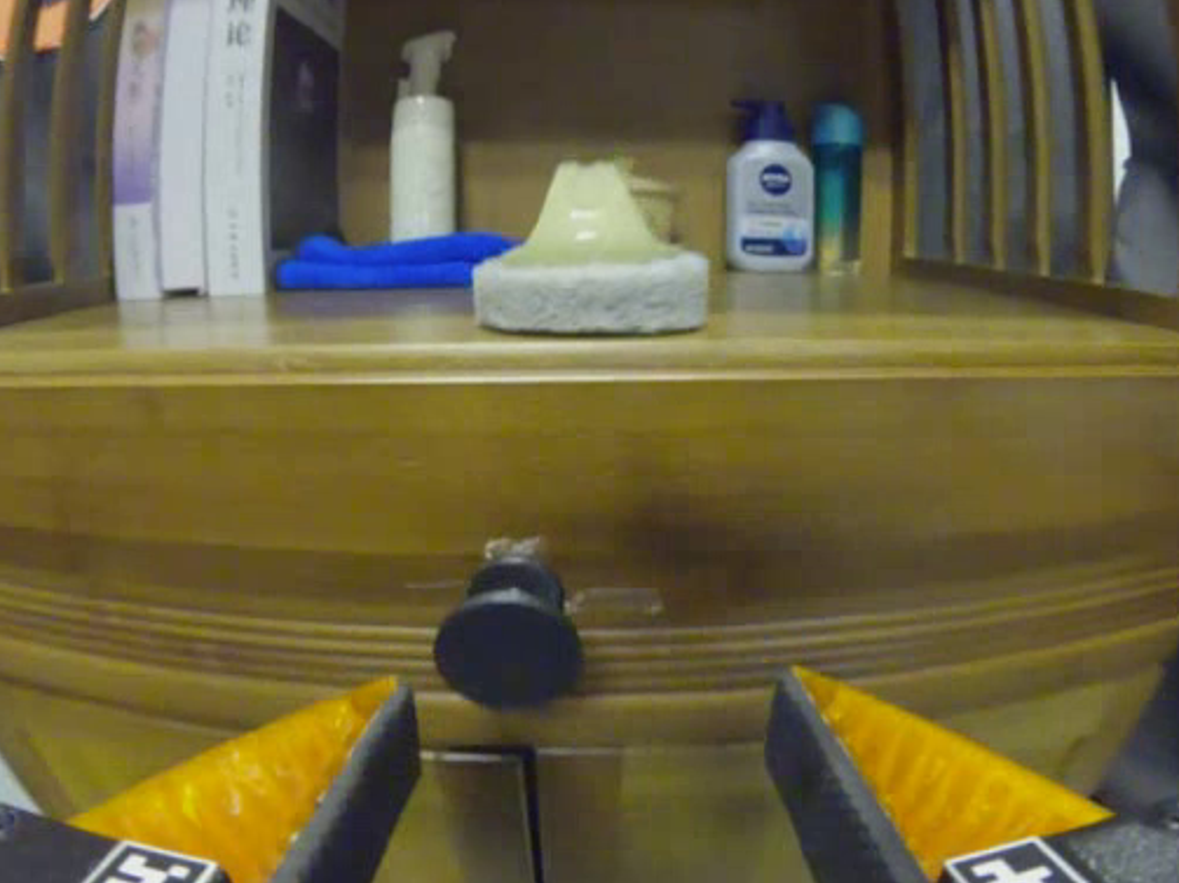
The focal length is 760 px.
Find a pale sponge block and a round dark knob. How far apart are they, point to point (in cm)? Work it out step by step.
Pale sponge block: pixel (634, 296), depth ≈ 21.0 cm
Round dark knob: pixel (509, 654), depth ≈ 17.8 cm
Offset in the image plane ≈ 11.1 cm
Depth offset = 21.0 − 17.8 = 3.2 cm
Total distance = √(offset in the image plane² + depth offset²) = √(11.1² + 3.2²) = 11.6 cm
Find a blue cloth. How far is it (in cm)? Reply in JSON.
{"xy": [425, 261], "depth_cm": 39.9}
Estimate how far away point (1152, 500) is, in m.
0.216
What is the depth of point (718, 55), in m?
0.505
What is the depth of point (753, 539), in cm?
21.5
